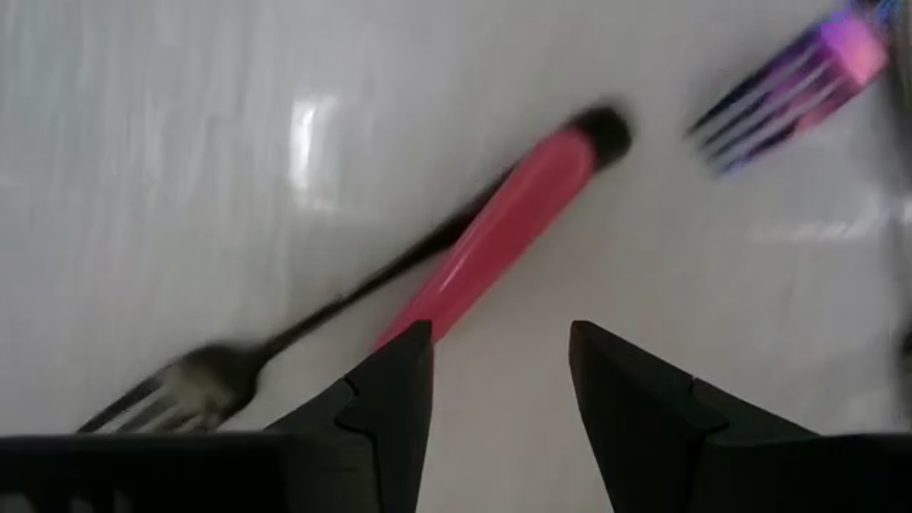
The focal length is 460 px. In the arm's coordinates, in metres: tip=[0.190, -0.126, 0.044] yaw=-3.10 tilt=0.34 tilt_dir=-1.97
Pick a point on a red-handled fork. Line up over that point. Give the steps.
Red-handled fork: at (490, 234)
Where the gripper would land: (461, 304)
Gap right in the picture ≈ 0.011 m
Gap up in the picture ≈ 0.027 m
Picture right, in the arm's axes = (cos(yaw), sin(yaw)) = (cos(-3.10), sin(-3.10)) = (-0.999, -0.042)
Picture up, in the arm's axes = (-sin(yaw), cos(yaw)) = (0.042, -0.999)
Move = gap right × picture right + gap up × picture up = 0.011 × (-0.999, -0.042) + 0.027 × (0.042, -0.999) = (-0.010, -0.027) m
New position = tip + move = (0.190, -0.126) + (-0.010, -0.027) = (0.180, -0.153) m
Length of the move = √((-0.010)² + (-0.027)²) = 0.029 m
Already lined up (within 0.02 m)? 0.029 ≥ 0.02, so no
